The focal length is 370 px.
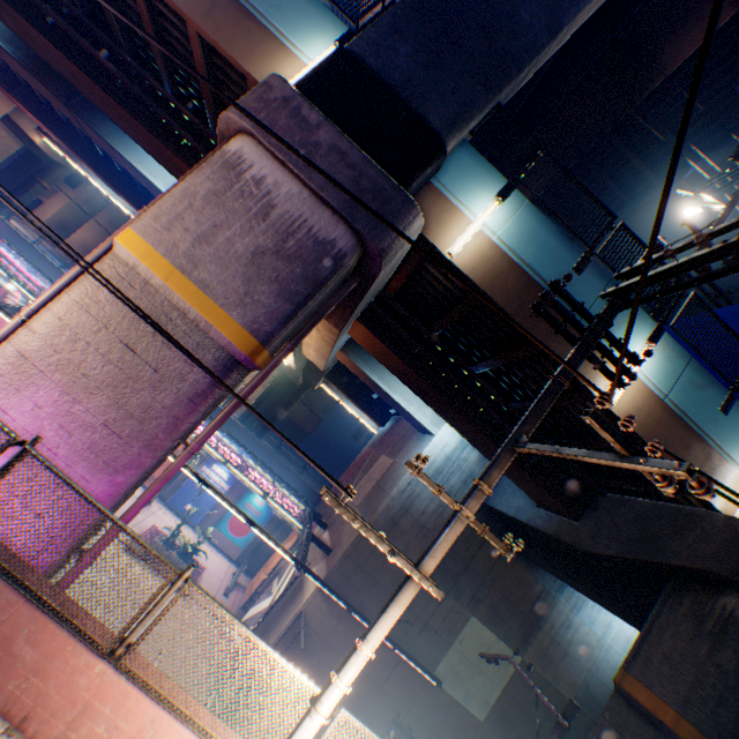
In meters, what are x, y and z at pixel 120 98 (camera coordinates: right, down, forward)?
(-7.32, -7.97, 10.88)

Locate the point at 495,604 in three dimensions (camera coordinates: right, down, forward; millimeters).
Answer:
(5619, 10443, 16422)

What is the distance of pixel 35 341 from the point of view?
6059mm

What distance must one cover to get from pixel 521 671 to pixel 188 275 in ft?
36.5

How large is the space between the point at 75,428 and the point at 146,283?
8.72 ft

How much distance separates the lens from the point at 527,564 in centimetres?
1689

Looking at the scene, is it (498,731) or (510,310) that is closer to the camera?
(510,310)

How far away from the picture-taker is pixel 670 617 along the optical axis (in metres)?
8.43

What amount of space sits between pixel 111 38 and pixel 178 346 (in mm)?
12866

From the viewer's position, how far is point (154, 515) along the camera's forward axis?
75.8 feet

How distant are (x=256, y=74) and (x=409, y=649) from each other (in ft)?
66.0

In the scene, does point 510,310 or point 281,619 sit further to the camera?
point 281,619

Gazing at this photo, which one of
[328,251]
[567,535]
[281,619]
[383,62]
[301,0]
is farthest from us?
[281,619]

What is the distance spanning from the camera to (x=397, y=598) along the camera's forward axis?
4312mm

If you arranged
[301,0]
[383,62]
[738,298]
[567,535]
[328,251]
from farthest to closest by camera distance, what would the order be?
[738,298] → [567,535] → [301,0] → [383,62] → [328,251]

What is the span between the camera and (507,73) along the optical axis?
838 cm

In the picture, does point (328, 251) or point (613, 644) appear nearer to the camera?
point (328, 251)

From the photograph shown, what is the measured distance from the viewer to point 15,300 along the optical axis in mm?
25094

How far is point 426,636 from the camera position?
15750mm

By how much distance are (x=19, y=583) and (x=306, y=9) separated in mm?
11698

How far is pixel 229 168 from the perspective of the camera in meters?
6.91

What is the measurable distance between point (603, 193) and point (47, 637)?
28.4 metres

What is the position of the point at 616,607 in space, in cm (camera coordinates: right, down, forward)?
(710, 687, 1065)
